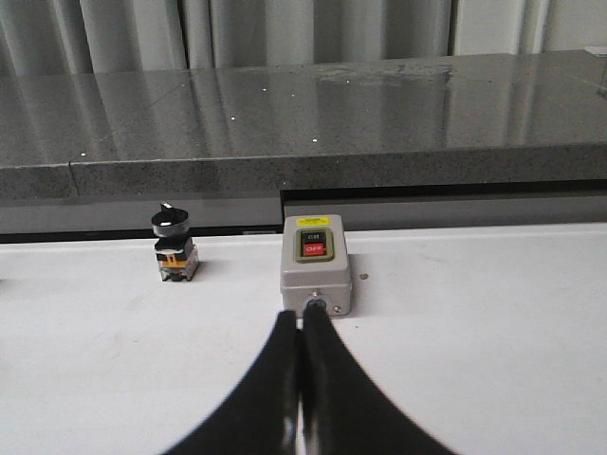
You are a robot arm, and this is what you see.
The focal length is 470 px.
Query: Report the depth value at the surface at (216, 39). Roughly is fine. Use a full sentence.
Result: From the lens, the surface at (216, 39) is about 1042 mm away.
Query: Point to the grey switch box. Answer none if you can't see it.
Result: (315, 264)
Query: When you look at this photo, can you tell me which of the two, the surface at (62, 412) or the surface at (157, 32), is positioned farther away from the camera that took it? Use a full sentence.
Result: Given the surface at (62, 412) and the surface at (157, 32), the farther one from the lens is the surface at (157, 32).
